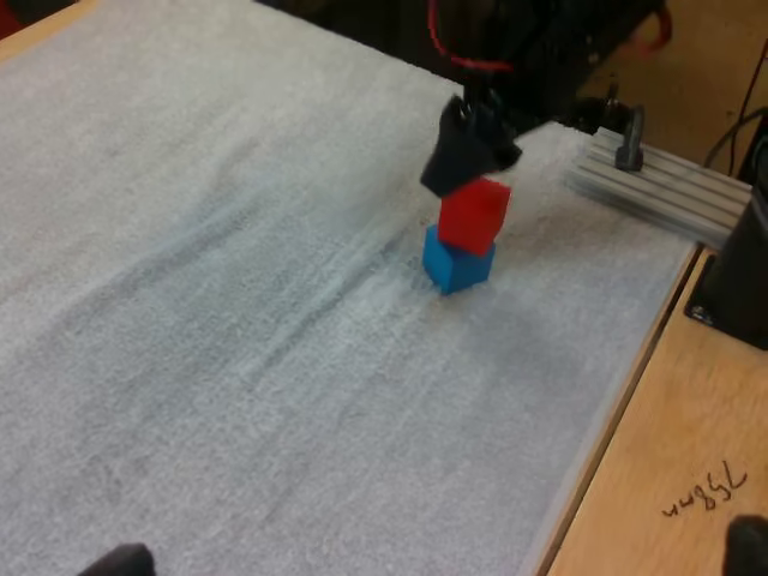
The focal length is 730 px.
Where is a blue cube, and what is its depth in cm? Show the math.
Location: (456, 268)
Edge pixels: (422, 254), (489, 275)
Size in pixels = sqrt((489 - 422)^2 + (275 - 254)^2) = 70 px
Physical size ≈ 5.6 cm
Depth = focal length * physical size / size in pixels = 730 * 5.6 / 70 = 58.4 cm
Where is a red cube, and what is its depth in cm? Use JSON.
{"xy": [474, 215], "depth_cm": 53.2}
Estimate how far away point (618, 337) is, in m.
0.569
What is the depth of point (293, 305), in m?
0.566
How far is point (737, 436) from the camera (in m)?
0.514
